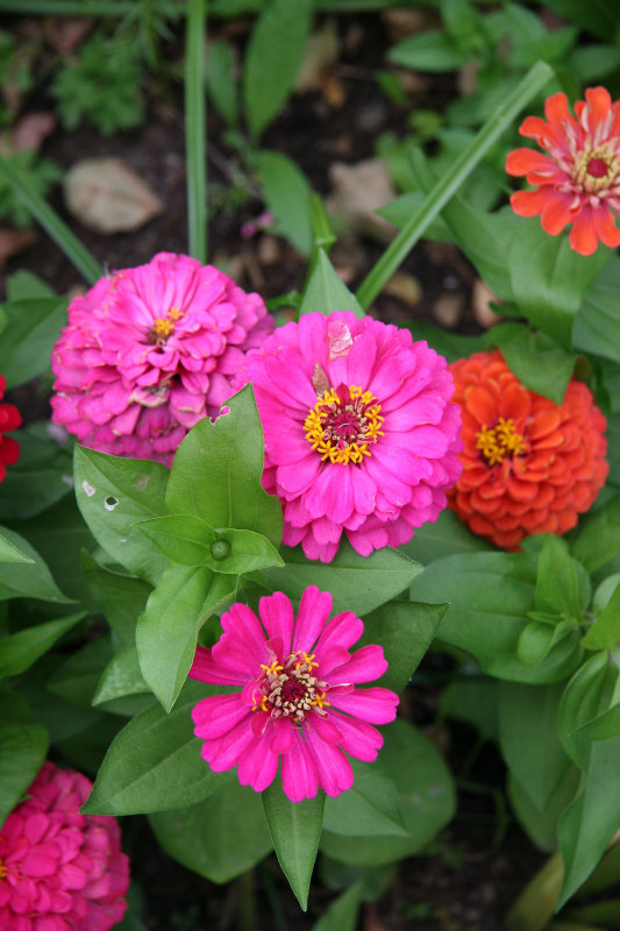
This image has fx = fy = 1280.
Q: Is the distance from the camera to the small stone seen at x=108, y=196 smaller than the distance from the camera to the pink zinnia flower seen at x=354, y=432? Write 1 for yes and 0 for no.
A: 0
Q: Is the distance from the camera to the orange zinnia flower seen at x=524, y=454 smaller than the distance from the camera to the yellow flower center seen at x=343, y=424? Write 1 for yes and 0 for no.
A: 0
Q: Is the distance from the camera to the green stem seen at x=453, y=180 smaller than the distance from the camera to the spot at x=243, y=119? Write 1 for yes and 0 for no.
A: 1
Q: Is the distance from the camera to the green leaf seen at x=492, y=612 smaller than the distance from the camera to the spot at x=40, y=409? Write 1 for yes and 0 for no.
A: 1
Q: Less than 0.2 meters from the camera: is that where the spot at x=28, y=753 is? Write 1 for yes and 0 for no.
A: 0
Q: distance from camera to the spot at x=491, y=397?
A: 47.4 centimeters
